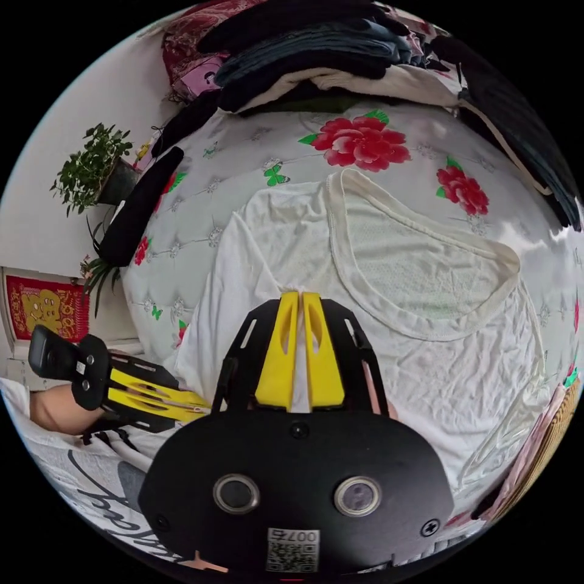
> the depth at the spot at pixel (243, 186)?
approximately 227 millimeters
> Tell me how far into the scene the spot at pixel (157, 339) sits, measured from the camera.
approximately 267 millimeters
> Which one is farther, camera-wise: the spot at pixel (417, 184) or the spot at pixel (163, 234)?
the spot at pixel (163, 234)
> Depth comparison between the spot at pixel (142, 249) and the spot at pixel (337, 150): which is farther?
the spot at pixel (142, 249)
